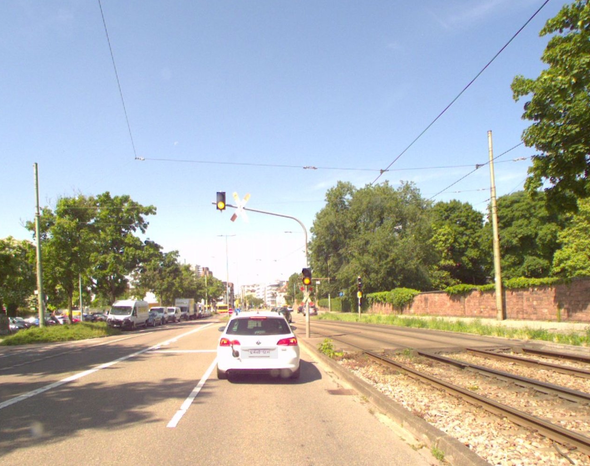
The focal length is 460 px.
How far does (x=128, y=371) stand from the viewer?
1042 cm

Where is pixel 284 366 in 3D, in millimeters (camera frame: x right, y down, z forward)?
(-221, 2573, 8649)

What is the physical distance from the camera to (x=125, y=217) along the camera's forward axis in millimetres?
39066

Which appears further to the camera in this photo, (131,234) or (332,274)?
(332,274)

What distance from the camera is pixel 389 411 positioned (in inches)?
248

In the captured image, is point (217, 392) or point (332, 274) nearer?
point (217, 392)

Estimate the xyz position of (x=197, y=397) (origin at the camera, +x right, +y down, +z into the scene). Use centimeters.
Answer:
(-168, 276, 736)

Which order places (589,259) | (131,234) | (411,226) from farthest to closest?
(589,259) > (411,226) > (131,234)

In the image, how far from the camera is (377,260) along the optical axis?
2346 inches

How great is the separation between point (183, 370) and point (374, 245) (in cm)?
4859

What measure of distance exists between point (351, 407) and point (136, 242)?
34455 millimetres

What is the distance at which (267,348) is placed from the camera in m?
8.87

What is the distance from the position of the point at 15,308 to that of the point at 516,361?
71.8 metres

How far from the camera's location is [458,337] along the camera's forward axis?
1802cm

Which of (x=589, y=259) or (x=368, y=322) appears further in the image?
(x=589, y=259)

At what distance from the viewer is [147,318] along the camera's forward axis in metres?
38.9

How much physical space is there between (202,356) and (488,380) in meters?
8.24

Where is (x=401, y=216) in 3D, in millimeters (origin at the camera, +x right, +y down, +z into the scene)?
(13651, -1759, 63490)

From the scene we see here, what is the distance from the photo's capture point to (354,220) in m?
64.1

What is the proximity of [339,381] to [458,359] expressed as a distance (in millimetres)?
4785

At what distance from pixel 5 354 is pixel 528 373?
1862 centimetres

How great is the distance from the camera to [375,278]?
2266 inches

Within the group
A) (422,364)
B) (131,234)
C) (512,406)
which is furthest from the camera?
(131,234)
